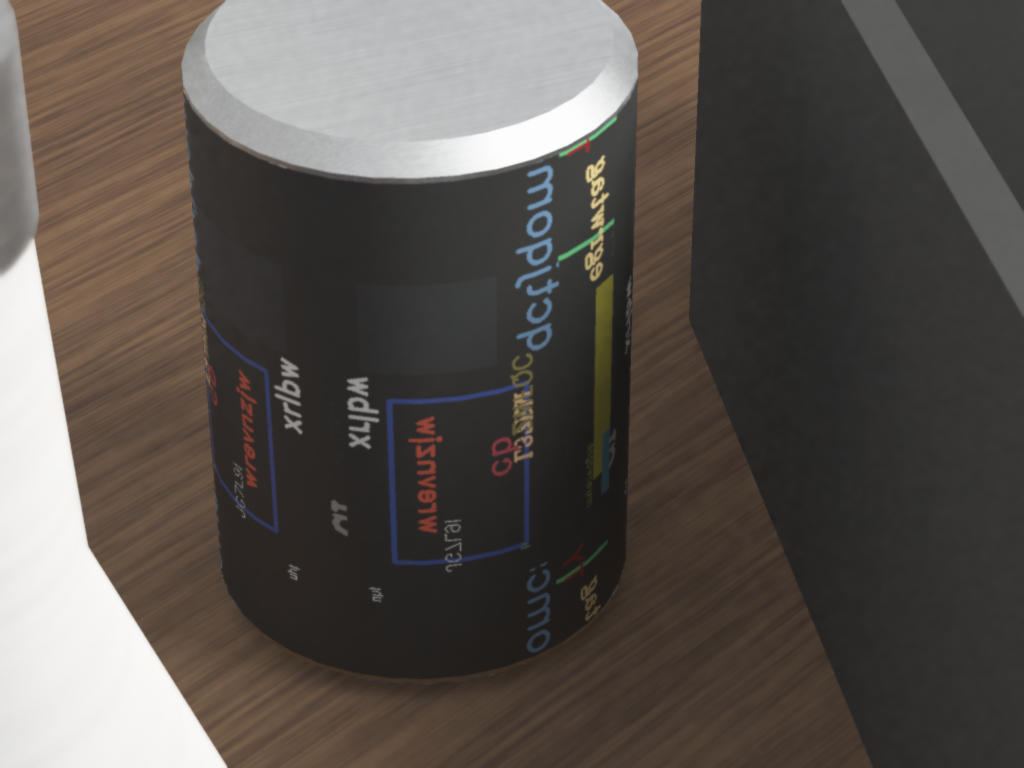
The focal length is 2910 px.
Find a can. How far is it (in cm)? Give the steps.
Location: (416, 322)
Endpoints: (203, 342), (630, 342)
Size in pixels = 630 - 203 = 427 px
Physical size ≈ 7.2 cm
Distance = focal length · physical size / size in pixels = 2910 · 7.2 / 427 = 49.1 cm
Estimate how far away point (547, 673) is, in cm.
50.9
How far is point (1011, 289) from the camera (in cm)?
39.1
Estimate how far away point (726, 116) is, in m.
0.544
